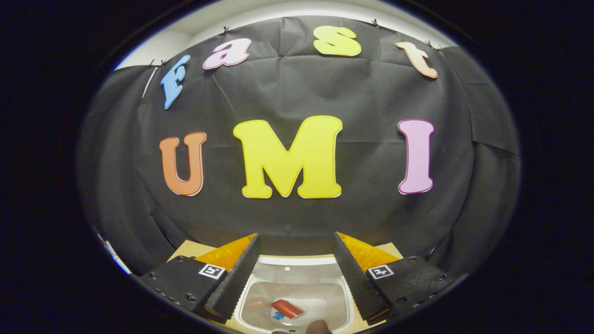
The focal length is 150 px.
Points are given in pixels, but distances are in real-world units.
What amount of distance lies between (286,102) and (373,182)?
424 mm

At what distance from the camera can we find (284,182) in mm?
486

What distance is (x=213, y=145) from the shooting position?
47.2 centimetres

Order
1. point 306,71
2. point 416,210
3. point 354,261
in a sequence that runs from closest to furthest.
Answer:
point 354,261 < point 306,71 < point 416,210

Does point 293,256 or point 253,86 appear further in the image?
point 293,256

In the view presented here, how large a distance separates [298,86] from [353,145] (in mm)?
298

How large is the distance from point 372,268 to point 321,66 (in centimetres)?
60.7

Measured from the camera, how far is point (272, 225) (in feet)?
1.724

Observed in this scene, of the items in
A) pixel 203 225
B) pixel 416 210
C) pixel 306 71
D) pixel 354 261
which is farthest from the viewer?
pixel 203 225

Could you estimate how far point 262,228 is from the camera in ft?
1.736

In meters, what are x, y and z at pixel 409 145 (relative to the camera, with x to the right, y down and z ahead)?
(0.389, -0.103, 0.398)

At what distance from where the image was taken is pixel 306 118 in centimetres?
44.2

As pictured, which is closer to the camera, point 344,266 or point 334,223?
point 344,266

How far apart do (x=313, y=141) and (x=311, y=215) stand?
29.1 centimetres

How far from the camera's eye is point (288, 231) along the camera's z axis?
52.5cm

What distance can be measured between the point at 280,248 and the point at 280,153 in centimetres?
44.7

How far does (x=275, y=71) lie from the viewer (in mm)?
417

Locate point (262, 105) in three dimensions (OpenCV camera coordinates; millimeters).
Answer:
(-118, -251, 444)

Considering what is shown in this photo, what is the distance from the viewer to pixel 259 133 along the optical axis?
45.8 centimetres

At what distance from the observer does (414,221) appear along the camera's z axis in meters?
0.487

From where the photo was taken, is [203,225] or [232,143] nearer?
[232,143]

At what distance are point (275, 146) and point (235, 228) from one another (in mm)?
410

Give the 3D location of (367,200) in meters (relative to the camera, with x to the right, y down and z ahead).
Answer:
(0.244, 0.116, 0.472)
